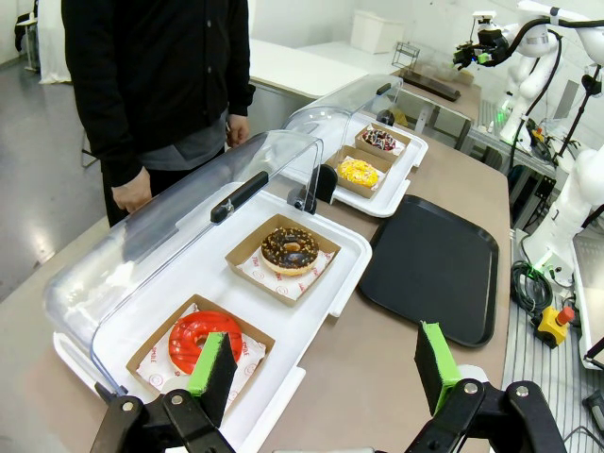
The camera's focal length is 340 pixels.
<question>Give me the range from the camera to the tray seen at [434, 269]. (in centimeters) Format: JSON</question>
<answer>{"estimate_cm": 61}</answer>
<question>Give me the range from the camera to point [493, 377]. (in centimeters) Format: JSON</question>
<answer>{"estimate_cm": 45}</answer>
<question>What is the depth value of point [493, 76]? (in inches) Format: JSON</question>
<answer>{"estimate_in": 97}</answer>
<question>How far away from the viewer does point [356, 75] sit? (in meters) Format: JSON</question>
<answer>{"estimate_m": 1.42}</answer>
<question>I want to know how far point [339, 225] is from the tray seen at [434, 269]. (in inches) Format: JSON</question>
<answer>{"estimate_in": 8}</answer>
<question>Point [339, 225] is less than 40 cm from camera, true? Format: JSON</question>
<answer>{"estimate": false}</answer>
